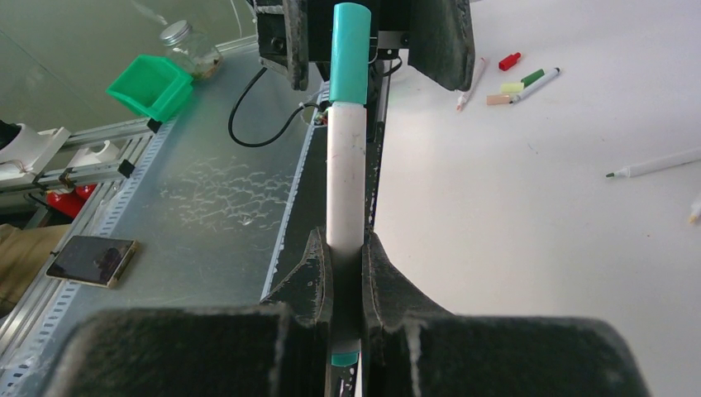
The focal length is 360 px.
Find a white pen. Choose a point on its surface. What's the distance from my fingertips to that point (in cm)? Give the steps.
Where the fingertips would meet: at (349, 239), depth ≈ 14.9 cm
White pen: at (553, 72), depth ≈ 48.8 cm
Forward = object depth - fingertip depth = 48.8 - 14.9 = 33.9 cm
Right of the fingertips ≈ 27.8 cm
Down from the fingertips ≈ -19.1 cm
Distance = √(forward² + right² + down²) = √(33.9² + 27.8² + (-19.1)²) = 47.8 cm
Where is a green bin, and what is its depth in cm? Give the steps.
Position in the image: (152, 88)
Edge pixels: (133, 112), (171, 61)
Span in pixels = √((171 - 133)² + (112 - 61)²) = 64 px
Physical span ≈ 13.3 cm
Distance from the camera = focal length × physical span / span in pixels = 360 × 13.3 / 64 = 74.8 cm
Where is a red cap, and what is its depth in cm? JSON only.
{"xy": [509, 61], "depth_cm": 52.5}
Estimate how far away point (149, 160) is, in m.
0.695
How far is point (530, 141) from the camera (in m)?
0.441
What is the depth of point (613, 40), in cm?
49.5
